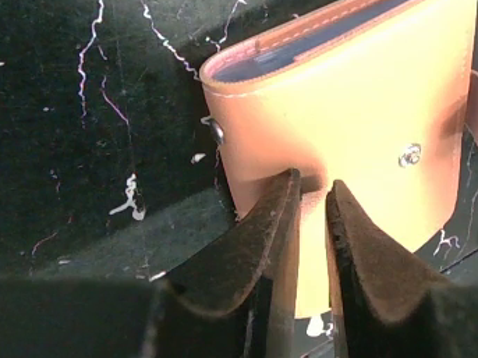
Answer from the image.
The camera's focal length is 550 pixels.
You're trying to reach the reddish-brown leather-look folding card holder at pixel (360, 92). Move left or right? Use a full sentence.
To reach the reddish-brown leather-look folding card holder at pixel (360, 92), the hand has to go right.

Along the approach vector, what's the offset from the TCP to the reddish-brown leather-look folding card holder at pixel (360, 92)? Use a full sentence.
Looking down the gripper's axis, the fingertips are behind the reddish-brown leather-look folding card holder at pixel (360, 92) by 0.011 m.

